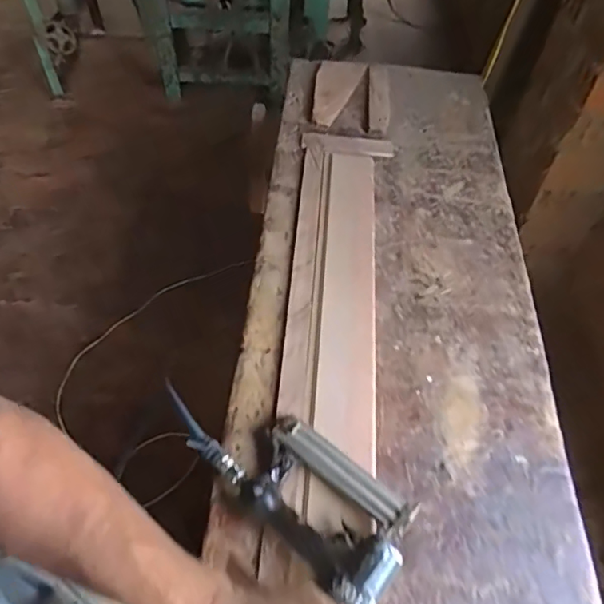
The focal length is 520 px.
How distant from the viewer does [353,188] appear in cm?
101.4

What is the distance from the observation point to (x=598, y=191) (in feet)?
4.916

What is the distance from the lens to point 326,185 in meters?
1.022

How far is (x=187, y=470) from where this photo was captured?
1385mm

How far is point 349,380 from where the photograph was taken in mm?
782

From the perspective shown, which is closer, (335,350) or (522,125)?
(335,350)

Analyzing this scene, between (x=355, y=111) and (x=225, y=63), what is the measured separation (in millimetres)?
1355

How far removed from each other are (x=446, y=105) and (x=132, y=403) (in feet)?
3.802

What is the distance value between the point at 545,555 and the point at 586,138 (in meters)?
1.167

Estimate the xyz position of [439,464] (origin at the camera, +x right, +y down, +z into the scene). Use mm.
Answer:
(186, 221, 707)

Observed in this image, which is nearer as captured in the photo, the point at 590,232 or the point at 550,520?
the point at 550,520

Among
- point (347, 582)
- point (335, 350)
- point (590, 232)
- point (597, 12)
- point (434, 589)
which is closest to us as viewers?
point (347, 582)

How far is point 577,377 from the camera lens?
60.70 inches

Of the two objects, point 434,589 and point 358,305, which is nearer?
point 434,589

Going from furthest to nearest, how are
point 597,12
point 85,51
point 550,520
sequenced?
point 85,51, point 597,12, point 550,520

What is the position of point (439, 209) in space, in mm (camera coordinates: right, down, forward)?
(266, -179, 1012)

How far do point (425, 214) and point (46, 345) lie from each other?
49.75 inches

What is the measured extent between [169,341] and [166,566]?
1288 mm

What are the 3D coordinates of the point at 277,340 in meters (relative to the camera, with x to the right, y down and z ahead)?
(-0.038, 0.060, 0.806)

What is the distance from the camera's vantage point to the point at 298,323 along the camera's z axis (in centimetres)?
82.0

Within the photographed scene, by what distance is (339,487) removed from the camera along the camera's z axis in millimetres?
651

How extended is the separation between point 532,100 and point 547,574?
1401mm

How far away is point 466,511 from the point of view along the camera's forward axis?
2.217 ft
